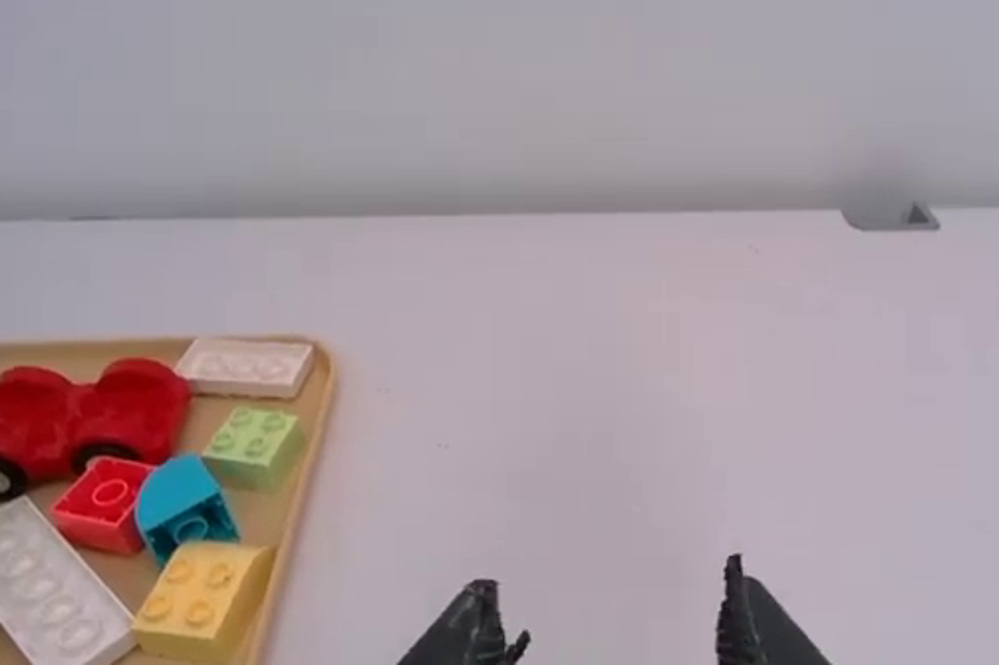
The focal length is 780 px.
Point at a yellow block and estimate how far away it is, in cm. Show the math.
Location: (201, 600)
Opposite edges: (161, 574), (250, 623)
Size in the image = √((250 − 161)² + (623 − 574)²) = 102 px
Real size ≈ 3.8 cm
Depth = focal length × real size / size in the image = 780 × 3.8 / 102 = 29.1 cm
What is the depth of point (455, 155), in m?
0.552
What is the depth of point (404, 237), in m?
0.528
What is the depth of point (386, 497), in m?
0.352
